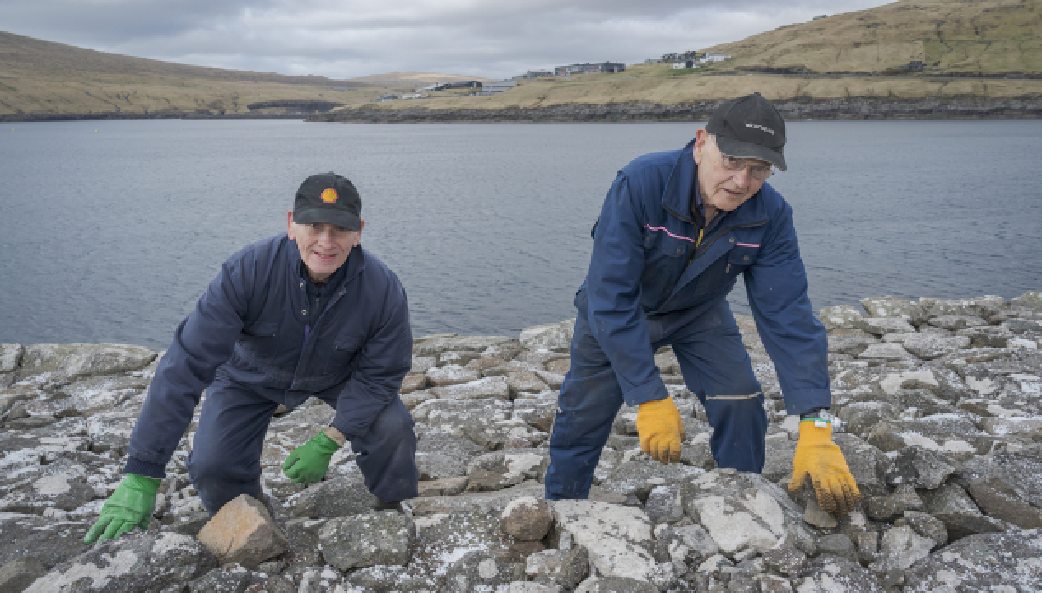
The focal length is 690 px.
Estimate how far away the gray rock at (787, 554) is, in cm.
300.1
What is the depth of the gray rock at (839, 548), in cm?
314.8
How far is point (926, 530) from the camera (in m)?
3.23
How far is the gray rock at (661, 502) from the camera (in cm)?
365.3
